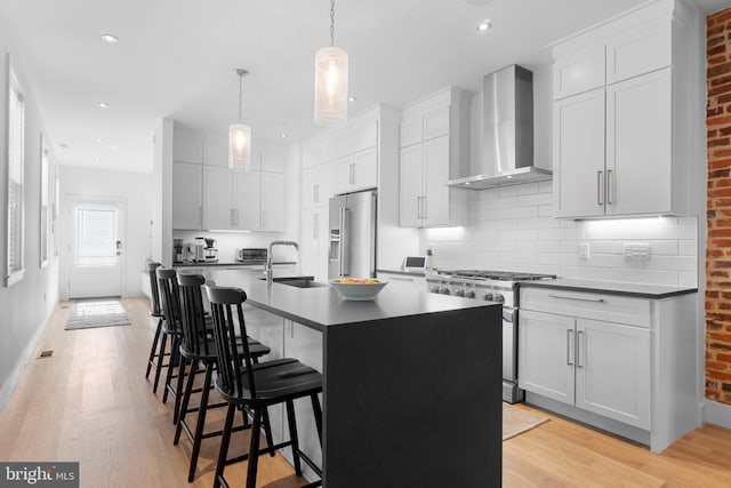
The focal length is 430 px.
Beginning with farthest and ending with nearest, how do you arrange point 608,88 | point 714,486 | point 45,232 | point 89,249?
1. point 89,249
2. point 45,232
3. point 608,88
4. point 714,486

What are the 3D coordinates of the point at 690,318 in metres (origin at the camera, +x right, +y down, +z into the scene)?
(2.13, 0.49, 2.82)

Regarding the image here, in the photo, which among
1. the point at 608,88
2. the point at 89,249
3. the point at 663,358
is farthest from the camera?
the point at 89,249

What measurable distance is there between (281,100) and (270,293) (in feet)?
10.2

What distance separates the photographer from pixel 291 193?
269 inches

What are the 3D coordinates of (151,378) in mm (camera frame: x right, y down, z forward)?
(-1890, 1189, 3801)

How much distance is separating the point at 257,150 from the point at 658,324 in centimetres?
574

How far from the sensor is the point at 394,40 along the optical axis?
3402 mm

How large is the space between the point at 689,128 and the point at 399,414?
2801mm

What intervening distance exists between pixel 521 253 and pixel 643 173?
1360mm

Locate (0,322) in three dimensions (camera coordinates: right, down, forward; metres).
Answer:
(-2.63, 0.57, 3.10)

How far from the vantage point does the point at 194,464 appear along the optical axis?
213cm

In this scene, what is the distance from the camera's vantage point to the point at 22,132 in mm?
3922

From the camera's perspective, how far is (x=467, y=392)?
1.85 metres

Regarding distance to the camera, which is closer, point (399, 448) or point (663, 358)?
point (399, 448)

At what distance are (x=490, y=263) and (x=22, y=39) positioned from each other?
14.7 ft

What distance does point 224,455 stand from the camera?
1879 millimetres

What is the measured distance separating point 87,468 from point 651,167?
3778mm

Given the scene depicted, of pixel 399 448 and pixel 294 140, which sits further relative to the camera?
pixel 294 140

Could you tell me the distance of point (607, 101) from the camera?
307 centimetres

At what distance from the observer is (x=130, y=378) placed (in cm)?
375

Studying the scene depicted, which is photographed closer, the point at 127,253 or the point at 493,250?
the point at 493,250

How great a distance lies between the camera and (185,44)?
11.4 ft
